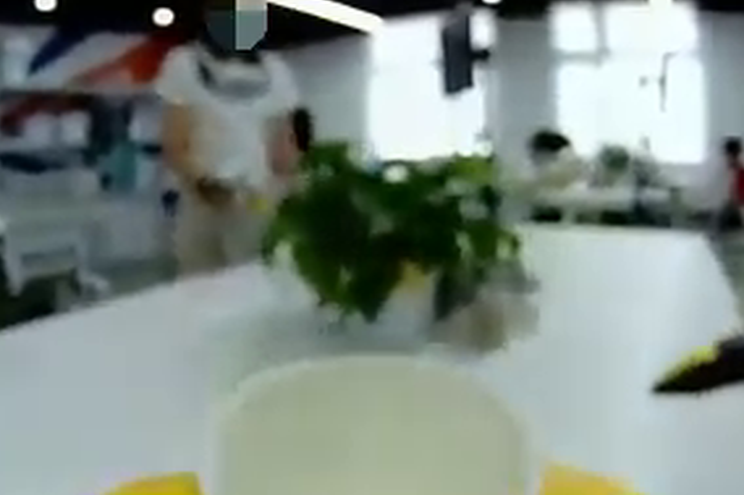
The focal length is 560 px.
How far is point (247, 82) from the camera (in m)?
1.610
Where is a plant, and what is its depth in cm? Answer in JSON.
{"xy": [360, 231], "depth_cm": 74.1}
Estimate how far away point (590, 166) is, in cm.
398.0
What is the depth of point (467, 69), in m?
2.113
